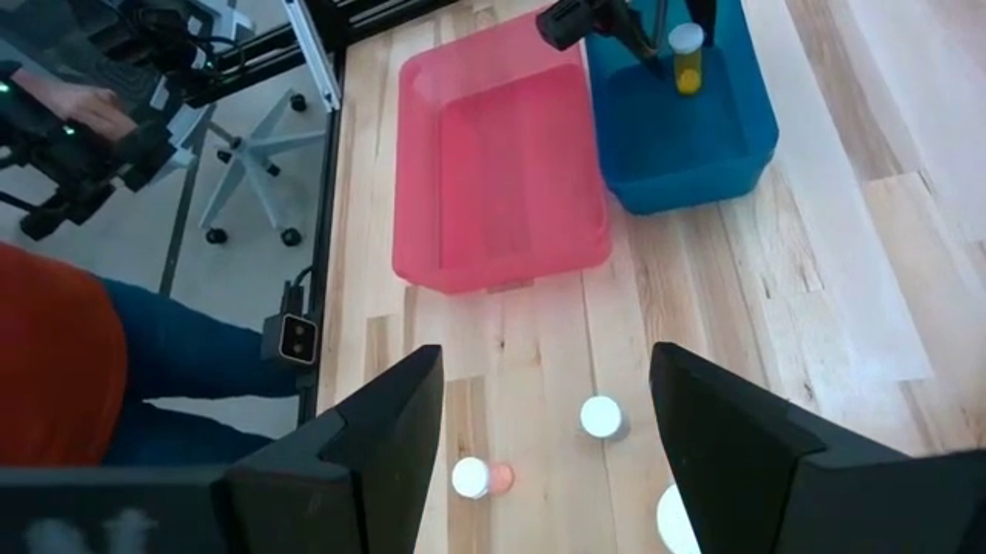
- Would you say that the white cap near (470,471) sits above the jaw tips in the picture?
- No.
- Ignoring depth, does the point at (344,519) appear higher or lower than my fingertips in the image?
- Lower.
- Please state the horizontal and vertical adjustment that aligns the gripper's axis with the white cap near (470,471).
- Left: 2.7cm; down: 19.1cm.
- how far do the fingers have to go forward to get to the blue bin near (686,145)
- 36.6cm.
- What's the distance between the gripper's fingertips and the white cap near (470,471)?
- 26.7cm.
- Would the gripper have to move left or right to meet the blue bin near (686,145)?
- Right.
